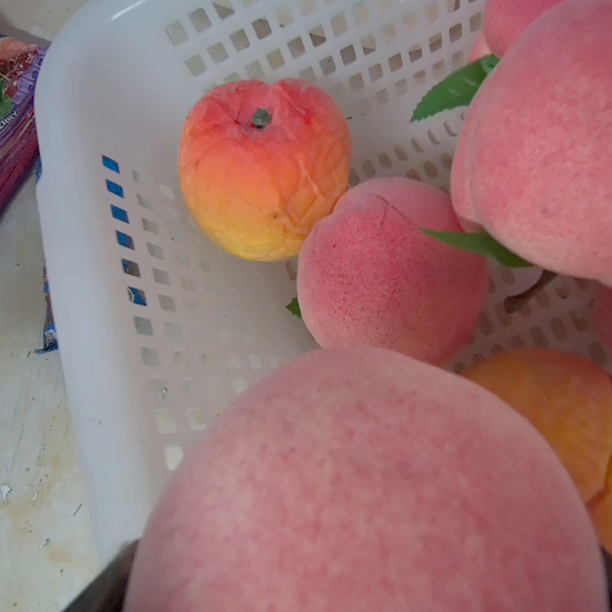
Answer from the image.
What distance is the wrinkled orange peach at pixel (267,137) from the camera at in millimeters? Looks like 173 mm.
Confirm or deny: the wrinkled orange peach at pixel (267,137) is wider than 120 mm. no
